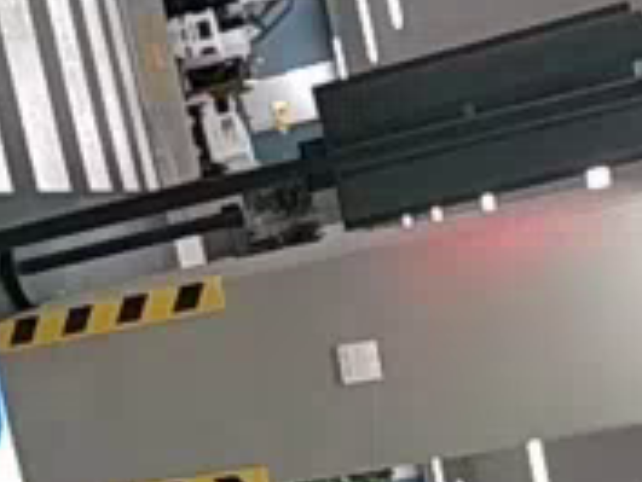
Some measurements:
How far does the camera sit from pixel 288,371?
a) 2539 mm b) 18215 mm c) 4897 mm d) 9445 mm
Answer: a)
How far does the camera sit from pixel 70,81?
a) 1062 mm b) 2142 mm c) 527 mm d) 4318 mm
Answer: d)
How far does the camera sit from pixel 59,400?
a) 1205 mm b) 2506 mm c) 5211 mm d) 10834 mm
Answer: b)
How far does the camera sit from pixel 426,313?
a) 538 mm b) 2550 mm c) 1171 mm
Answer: b)
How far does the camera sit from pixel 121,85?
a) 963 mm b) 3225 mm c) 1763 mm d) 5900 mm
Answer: d)
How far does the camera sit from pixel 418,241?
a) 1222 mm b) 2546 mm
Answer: b)
